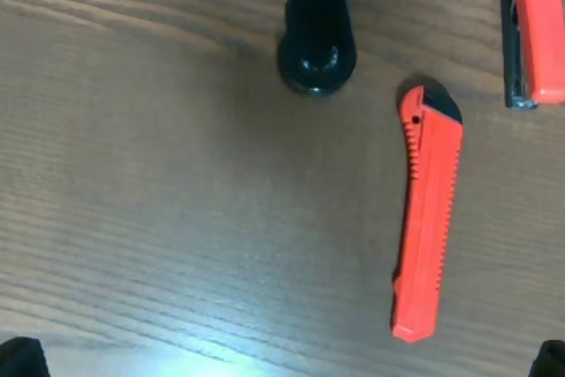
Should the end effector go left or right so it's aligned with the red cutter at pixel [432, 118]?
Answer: Right.
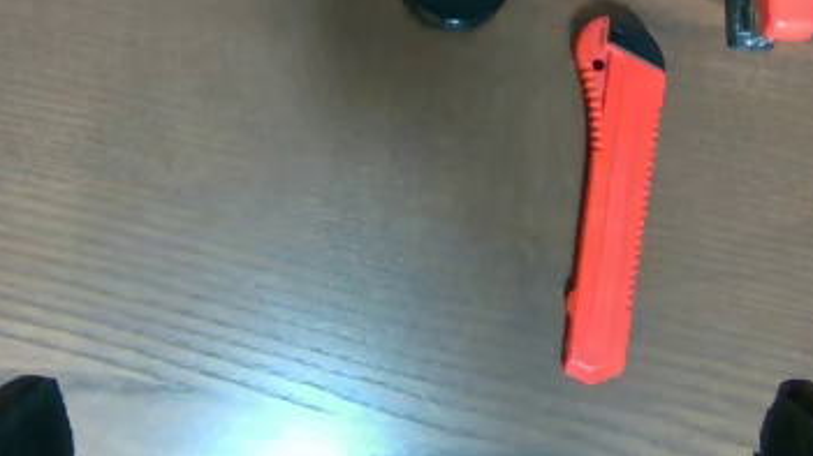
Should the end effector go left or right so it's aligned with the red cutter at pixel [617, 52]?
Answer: Right.
